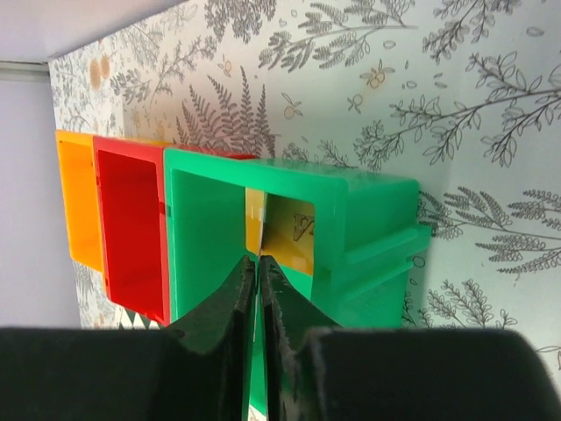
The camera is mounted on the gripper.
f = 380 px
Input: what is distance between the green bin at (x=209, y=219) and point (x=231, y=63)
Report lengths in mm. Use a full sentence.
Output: The distance from the green bin at (x=209, y=219) to point (x=231, y=63) is 125 mm.
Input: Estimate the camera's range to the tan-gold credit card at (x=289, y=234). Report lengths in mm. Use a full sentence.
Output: The camera sees the tan-gold credit card at (x=289, y=234) at a depth of 212 mm.
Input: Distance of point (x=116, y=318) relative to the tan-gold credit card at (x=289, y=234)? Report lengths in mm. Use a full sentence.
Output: The distance separating the tan-gold credit card at (x=289, y=234) and point (x=116, y=318) is roughly 468 mm.
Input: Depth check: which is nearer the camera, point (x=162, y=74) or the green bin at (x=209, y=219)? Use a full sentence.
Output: Looking at point (x=162, y=74) and the green bin at (x=209, y=219), the camera sits closer to the green bin at (x=209, y=219).
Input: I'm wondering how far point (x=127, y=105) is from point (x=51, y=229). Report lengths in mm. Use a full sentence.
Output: The straight-line distance between point (x=51, y=229) and point (x=127, y=105) is 490 mm.
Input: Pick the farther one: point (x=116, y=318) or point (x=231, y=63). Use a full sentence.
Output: Of point (x=116, y=318) and point (x=231, y=63), the one sitting further away is point (x=116, y=318).
